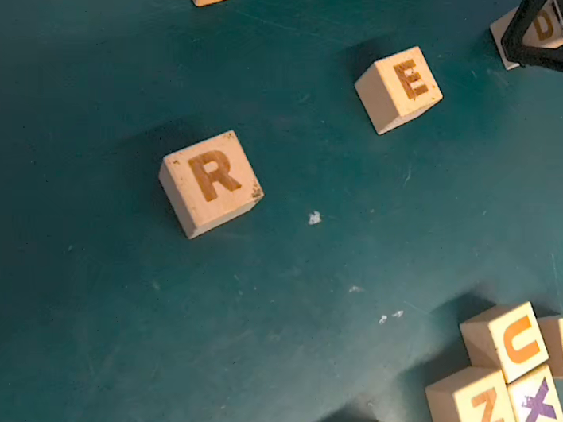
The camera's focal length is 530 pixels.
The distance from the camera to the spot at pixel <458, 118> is 11.6 inches.
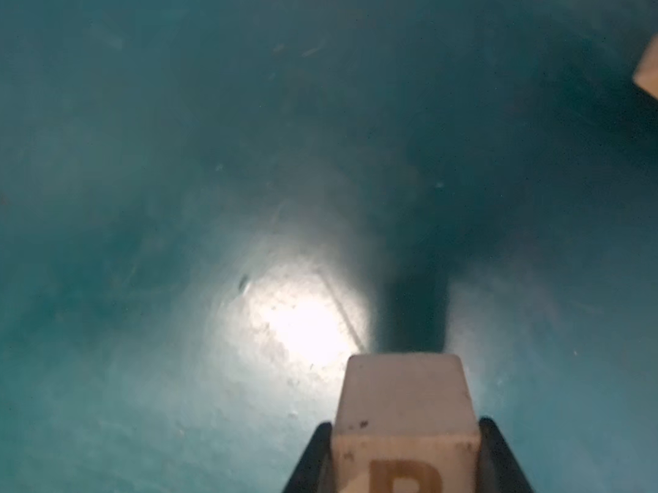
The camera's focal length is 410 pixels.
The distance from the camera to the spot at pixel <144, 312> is 5.4 inches.
